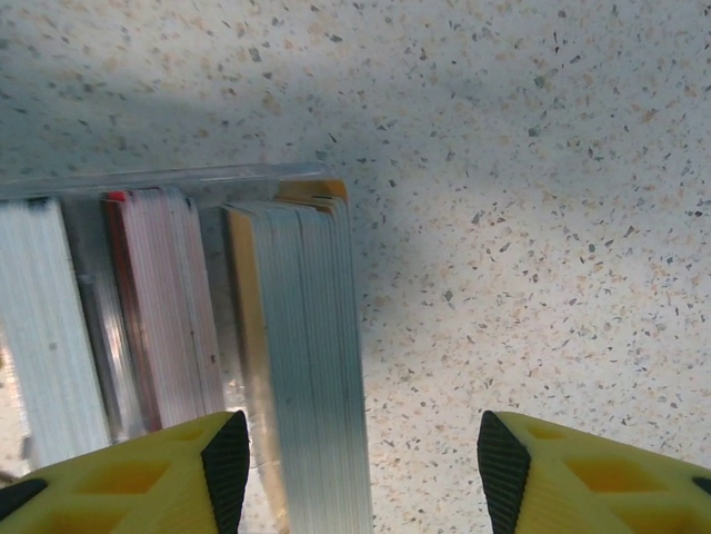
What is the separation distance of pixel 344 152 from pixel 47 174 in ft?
0.350

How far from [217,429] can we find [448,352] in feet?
0.377

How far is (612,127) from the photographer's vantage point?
0.523ft

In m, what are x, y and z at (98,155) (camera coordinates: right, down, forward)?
(-0.092, -0.041, 0.153)

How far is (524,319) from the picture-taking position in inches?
6.88

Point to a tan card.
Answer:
(246, 284)

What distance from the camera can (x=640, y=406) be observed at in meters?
0.186

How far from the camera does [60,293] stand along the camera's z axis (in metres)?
0.105

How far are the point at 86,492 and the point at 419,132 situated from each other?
0.139 meters

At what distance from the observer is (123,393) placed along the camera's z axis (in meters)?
0.111

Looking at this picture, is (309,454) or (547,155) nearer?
(309,454)

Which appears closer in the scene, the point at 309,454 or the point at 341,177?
the point at 309,454

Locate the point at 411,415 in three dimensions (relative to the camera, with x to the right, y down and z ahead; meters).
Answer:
(0.023, 0.060, 0.182)

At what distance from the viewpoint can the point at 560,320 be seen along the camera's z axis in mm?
176

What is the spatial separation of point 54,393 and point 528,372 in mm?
164

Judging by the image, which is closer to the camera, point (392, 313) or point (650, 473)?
point (650, 473)

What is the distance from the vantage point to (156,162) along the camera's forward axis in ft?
0.507

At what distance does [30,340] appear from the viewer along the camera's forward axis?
0.351 ft
